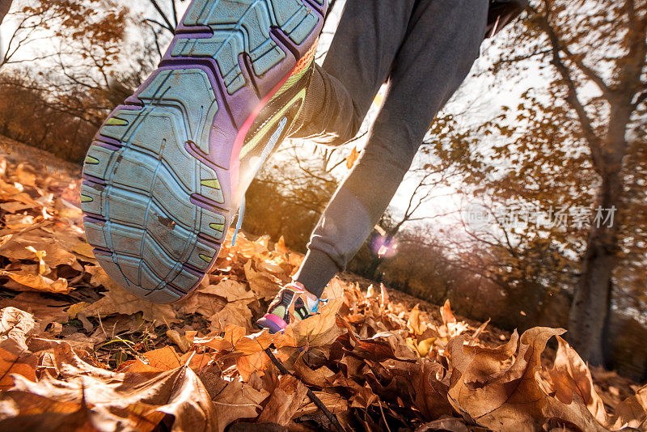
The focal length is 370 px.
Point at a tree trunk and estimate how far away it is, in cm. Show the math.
Position in the image: (596, 278)
Opposite edges: (583, 357), (614, 171)
Size in the image = sqrt((614 - 583)**2 + (357 - 171)**2) = 189 px
Real size ~ 190.0 cm
Distance from the camera = focal length * real size / size in the image = 370 * 190.0 / 189 = 372.0 cm
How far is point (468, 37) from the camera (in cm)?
95.3
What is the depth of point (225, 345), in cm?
52.4
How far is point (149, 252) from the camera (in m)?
0.611
